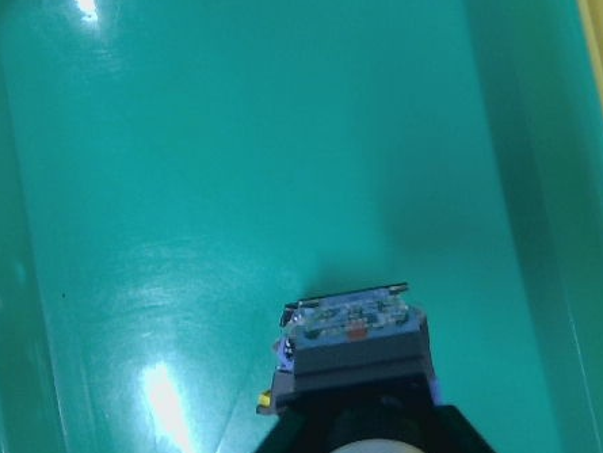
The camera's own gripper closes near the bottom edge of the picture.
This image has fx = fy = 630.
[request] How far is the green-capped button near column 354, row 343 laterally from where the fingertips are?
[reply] Left 0.004 m.
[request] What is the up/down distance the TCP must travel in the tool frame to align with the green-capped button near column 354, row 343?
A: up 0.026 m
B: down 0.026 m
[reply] A
